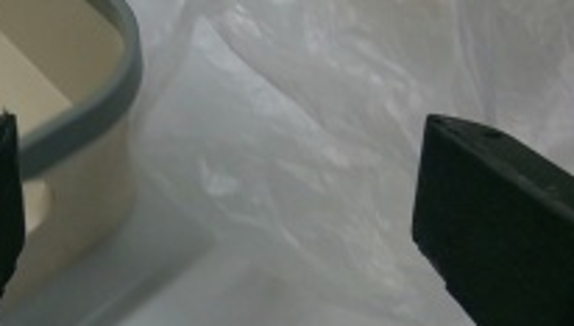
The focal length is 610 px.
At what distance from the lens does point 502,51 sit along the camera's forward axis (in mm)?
319

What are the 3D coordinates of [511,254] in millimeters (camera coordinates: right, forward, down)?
(28, 86, 12)

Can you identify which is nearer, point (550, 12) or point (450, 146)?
point (450, 146)

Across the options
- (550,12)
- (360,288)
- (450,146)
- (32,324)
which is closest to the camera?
(450,146)

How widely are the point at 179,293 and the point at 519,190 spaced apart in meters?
0.17

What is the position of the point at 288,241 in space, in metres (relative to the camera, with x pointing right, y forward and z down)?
(-0.001, 0.249, 0.031)

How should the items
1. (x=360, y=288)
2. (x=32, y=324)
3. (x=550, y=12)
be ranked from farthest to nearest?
(x=550, y=12) → (x=360, y=288) → (x=32, y=324)

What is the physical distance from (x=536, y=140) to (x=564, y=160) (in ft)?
0.04

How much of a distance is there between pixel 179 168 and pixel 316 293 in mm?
76

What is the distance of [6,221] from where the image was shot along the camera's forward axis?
0.277 ft

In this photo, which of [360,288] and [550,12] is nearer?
[360,288]

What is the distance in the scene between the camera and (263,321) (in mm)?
232

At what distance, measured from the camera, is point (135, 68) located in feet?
0.60

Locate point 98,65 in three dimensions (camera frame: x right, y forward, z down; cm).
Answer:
(-7.4, 22.8, -3.8)

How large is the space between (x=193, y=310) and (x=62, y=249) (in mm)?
54

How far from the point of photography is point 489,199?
0.291ft

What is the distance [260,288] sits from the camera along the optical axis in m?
0.24

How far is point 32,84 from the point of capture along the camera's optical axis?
0.911ft

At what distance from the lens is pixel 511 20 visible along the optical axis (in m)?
0.33

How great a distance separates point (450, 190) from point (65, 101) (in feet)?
0.73

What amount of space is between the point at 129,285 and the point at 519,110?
0.19 meters

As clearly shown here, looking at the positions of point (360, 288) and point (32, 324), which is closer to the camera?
point (32, 324)

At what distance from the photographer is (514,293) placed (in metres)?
0.09
